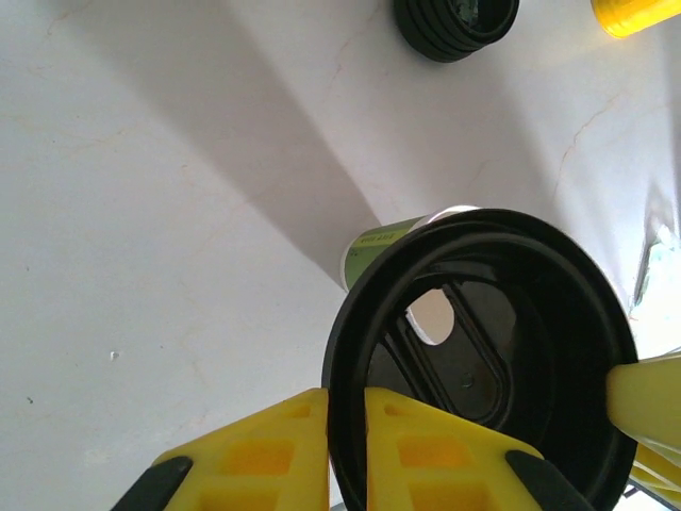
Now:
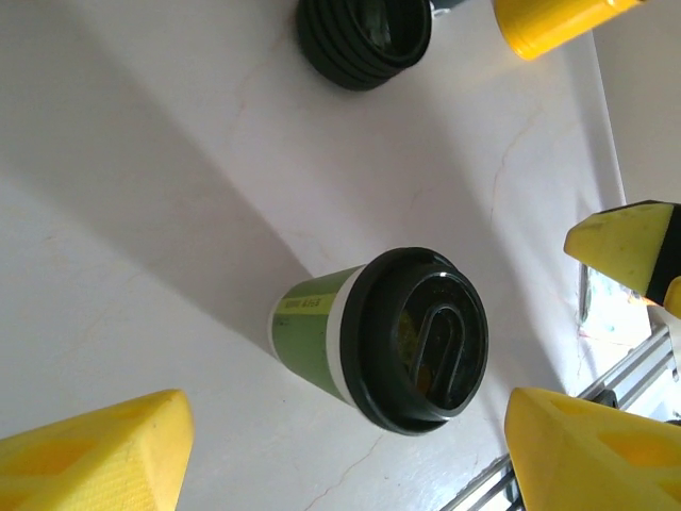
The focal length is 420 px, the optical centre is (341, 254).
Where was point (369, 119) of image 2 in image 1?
[449, 89]
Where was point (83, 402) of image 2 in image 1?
[198, 297]
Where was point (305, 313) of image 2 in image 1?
[377, 247]
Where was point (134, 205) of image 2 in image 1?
[246, 147]
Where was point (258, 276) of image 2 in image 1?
[337, 217]
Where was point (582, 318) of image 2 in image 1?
[635, 302]
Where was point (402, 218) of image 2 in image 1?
[468, 183]
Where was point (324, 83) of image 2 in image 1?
[411, 53]
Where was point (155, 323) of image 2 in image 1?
[254, 244]
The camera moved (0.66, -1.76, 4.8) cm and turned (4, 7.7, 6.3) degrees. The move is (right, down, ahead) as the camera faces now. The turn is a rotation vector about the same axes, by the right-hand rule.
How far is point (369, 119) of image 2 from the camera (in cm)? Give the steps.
Same point in image 1: (449, 89)
Lens distortion: small
Corrected for the turn = (449, 89) rotated by (-4, -7.7, -6.3) degrees = (373, 118)
Disparity in x = 373 - 369 = 4 px, too small to triangulate
Depth ≈ 34.5 cm
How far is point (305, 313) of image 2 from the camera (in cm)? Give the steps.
Same point in image 1: (377, 247)
Lens distortion: small
Corrected for the turn = (377, 247) rotated by (-4, -7.7, -6.3) degrees = (321, 276)
Disparity in y = 276 - 313 = -37 px
Pixels from centre = 276 - 254 = 22 px
Depth = (focal length · move down - pixels from centre · move ahead) / disparity = (420 · (-1.76) - 22 · 4.8) / (-37) = (-739.2 - 105.6) / (-37) = -844.8 / (-37) = 22.8 cm
